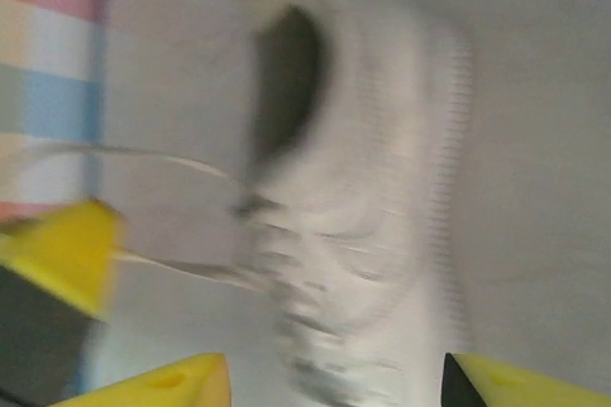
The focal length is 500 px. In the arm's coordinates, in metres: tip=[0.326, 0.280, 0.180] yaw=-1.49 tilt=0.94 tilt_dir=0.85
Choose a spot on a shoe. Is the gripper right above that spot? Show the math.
Shoe: pixel (363, 105)
Going straight down, the gripper lands at: (608, 315)
Gap right in the image ≈ -0.063 m
Gap up in the image ≈ 0.089 m
Image right, in the arm's axes = (cos(yaw), sin(yaw)) = (cos(-1.49), sin(-1.49)) = (0.081, -0.997)
Image up, in the arm's axes = (-sin(yaw), cos(yaw)) = (0.997, 0.081)
Move = gap right · image right + gap up · image up = -0.063 · (0.081, -0.997) + 0.089 · (0.997, 0.081) = (0.084, 0.070) m
Target = tip + move = (0.326, 0.280) + (0.084, 0.070) = (0.410, 0.350) m
Distance to move = √(0.084² + 0.070²) = 0.109 m
Lined up (within 0.02 m)? 0.109 ≥ 0.02, so no
